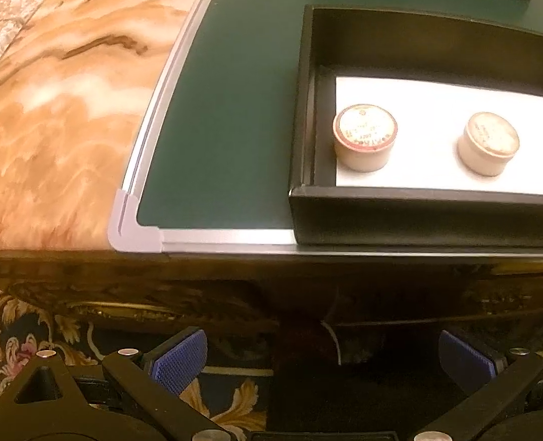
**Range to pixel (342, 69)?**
roughly 11.0 in

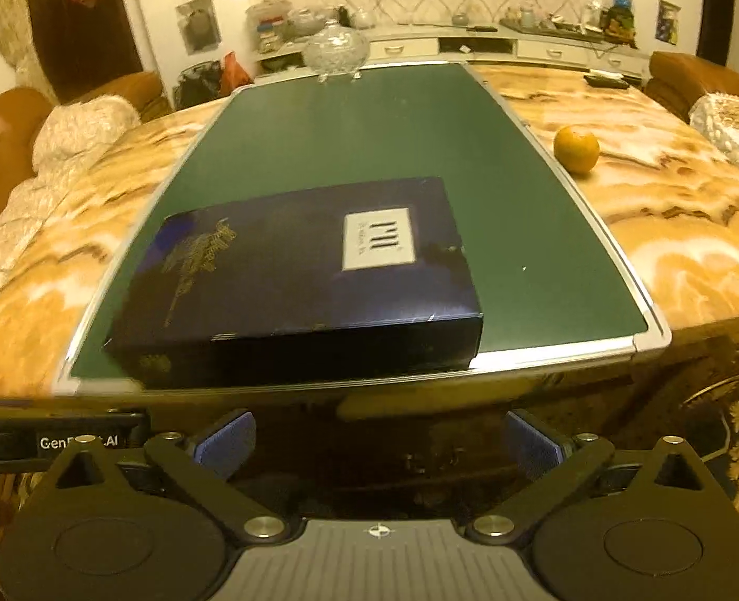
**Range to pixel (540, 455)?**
roughly 3.7 in

